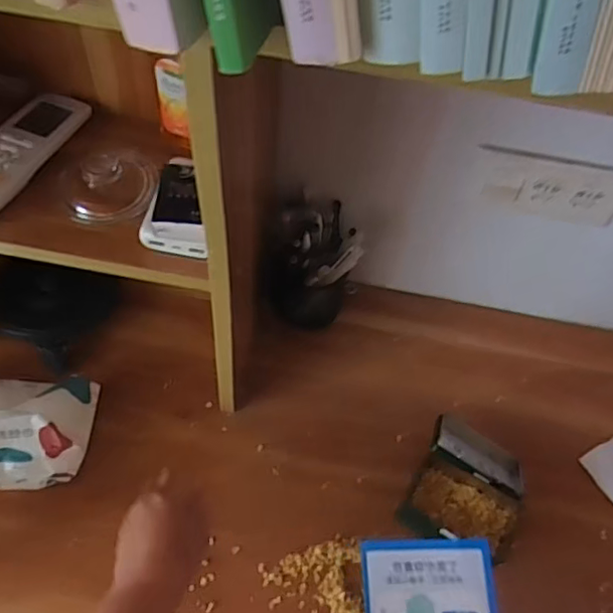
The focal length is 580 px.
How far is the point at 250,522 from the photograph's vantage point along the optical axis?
0.580 m

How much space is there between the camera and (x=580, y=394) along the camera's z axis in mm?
686

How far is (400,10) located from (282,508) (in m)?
0.490

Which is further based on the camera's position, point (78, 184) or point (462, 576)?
point (78, 184)

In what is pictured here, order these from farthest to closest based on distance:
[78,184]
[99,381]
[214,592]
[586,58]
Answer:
[99,381] → [214,592] → [78,184] → [586,58]

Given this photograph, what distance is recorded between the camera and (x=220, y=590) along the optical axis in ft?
1.787

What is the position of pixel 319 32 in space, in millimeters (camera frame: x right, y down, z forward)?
(5, -104, 223)

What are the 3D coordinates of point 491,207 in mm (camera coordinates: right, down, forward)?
(187, -99, 592)

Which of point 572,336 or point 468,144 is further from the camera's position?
point 572,336

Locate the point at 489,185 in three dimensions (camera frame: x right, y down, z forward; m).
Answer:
(0.174, -0.115, 0.558)

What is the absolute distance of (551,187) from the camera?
546 millimetres

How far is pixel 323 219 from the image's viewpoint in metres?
0.627

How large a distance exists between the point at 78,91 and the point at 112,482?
381 mm

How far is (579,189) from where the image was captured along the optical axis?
54.3 centimetres

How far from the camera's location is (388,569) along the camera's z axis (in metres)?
0.419

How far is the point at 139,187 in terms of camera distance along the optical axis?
0.492m

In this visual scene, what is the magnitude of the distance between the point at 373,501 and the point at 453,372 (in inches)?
7.13

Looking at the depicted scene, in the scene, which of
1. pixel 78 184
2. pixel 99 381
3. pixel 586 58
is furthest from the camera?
pixel 99 381

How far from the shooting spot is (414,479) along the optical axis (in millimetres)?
600

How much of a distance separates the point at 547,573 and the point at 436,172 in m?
0.410

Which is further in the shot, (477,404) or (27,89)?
(477,404)

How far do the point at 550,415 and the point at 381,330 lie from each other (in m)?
0.214

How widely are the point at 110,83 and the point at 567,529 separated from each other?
0.631 meters
